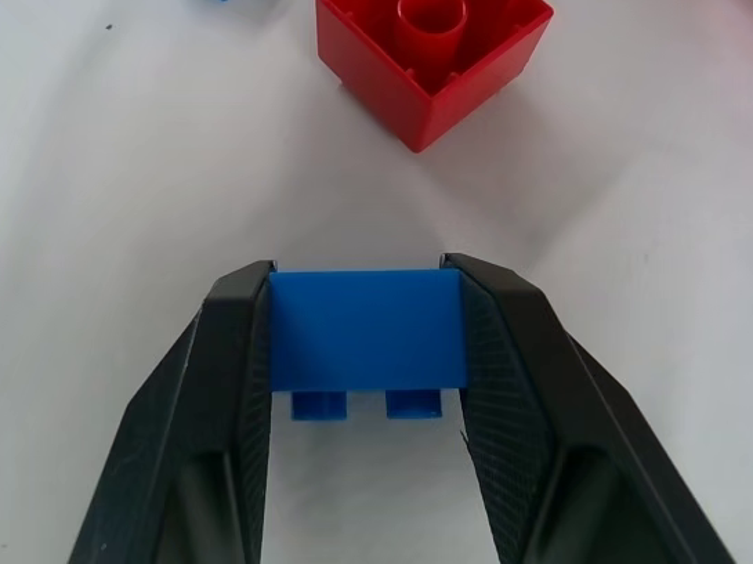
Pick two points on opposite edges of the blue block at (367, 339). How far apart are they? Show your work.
Physical span ≈ 1.9 cm
Endpoints: (366, 271), (368, 390)
Span in pixels = √((368 − 366)² + (390 − 271)²) = 119 px
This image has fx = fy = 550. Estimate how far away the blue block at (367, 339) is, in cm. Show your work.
Distance = focal length × physical span / span in pixels = 550 × 1.9 / 119 = 8.8 cm
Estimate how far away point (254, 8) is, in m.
0.131
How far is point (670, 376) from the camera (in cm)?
10.2
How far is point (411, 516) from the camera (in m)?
0.088
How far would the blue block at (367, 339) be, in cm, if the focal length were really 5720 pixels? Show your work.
Distance = focal length × physical span / span in pixels = 5720 × 1.9 / 119 = 91.3 cm
